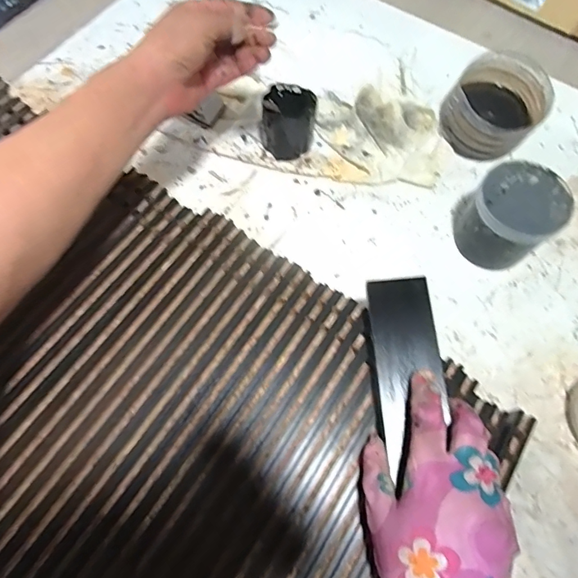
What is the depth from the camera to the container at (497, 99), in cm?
48.3
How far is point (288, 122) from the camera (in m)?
0.446
